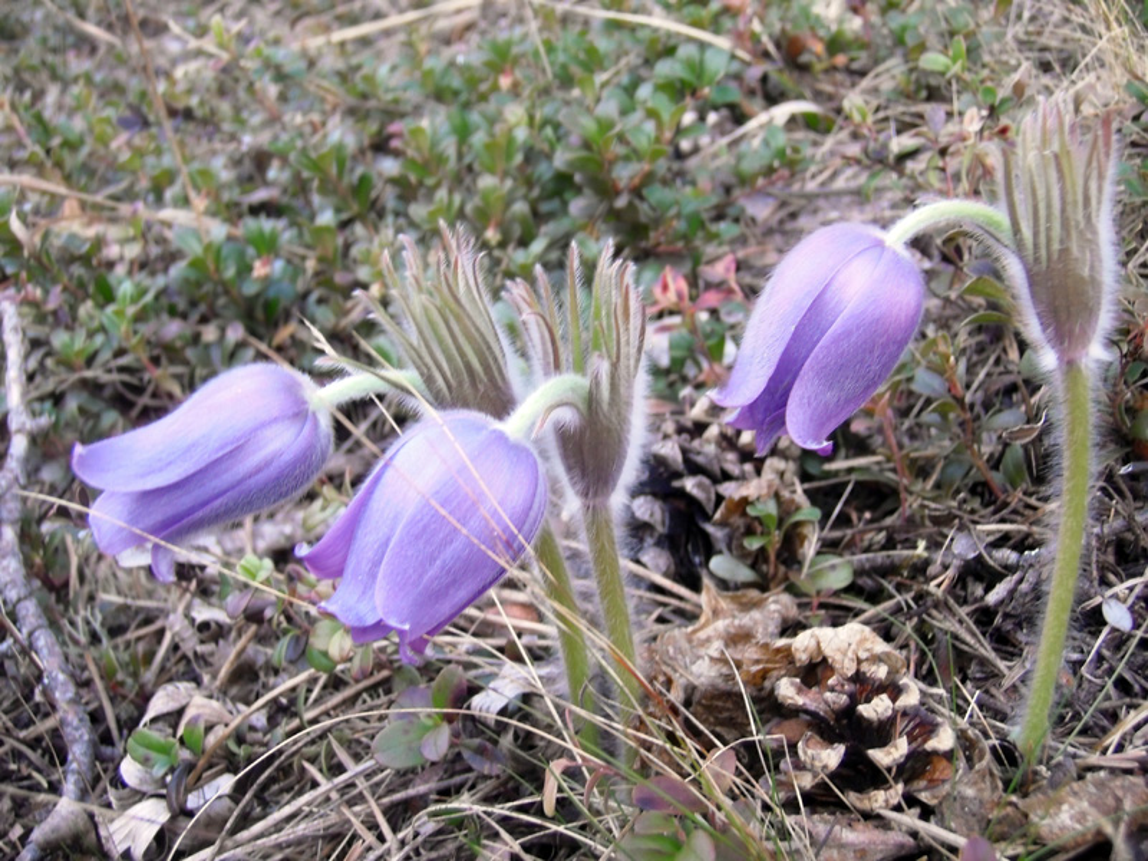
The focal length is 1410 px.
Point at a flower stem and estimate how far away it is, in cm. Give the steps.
Position in the image: (1064, 554)
Edge pixels: (1032, 758), (1084, 365)
Span in the image = √((1084 - 1032)² + (758 - 365)²) = 396 px
Physical span ≈ 7.0 cm
Distance = focal length × physical span / span in the image = 1410 × 7.0 / 396 = 24.9 cm
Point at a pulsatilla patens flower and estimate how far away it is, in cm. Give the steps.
Position in the image: (207, 462)
Edge pixels: (89, 520), (322, 405)
Span in the image = √((322 - 89)² + (520 - 405)²) = 260 px
Physical span ≈ 4.4 cm
Distance = focal length × physical span / span in the image = 1410 × 4.4 / 260 = 23.9 cm
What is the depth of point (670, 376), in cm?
35.6
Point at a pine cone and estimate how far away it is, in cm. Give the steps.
Position in the image: (857, 723)
Edge pixels: (791, 643), (930, 804)
Span in the image = √((930 - 791)² + (804 - 643)²) = 213 px
Physical span ≈ 3.9 cm
Distance = focal length × physical span / span in the image = 1410 × 3.9 / 213 = 25.8 cm
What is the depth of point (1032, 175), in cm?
23.8
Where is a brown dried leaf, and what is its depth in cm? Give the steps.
Position in the image: (725, 656)
Edge pixels: (686, 706), (777, 594)
Span in the image = √((777 - 686)² + (706 - 594)²) = 144 px
Physical span ≈ 2.8 cm
Distance = focal length × physical span / span in the image = 1410 × 2.8 / 144 = 27.4 cm
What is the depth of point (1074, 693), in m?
0.266
